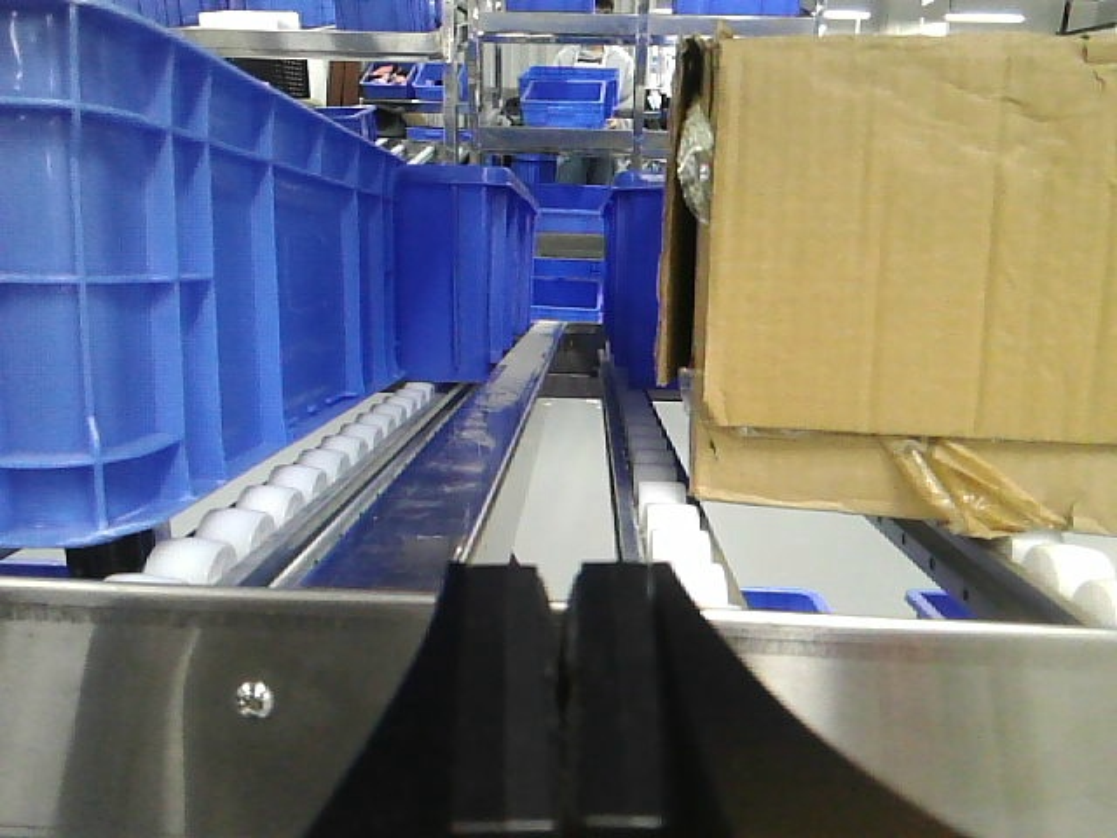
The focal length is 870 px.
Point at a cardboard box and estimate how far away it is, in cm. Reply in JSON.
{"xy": [890, 245], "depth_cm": 32.3}
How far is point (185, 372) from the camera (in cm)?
31.1
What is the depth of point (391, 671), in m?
0.216
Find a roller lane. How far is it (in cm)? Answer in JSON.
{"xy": [299, 480], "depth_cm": 38.3}
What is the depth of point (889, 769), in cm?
21.9
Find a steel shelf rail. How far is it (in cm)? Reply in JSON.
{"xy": [177, 700], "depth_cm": 21.3}
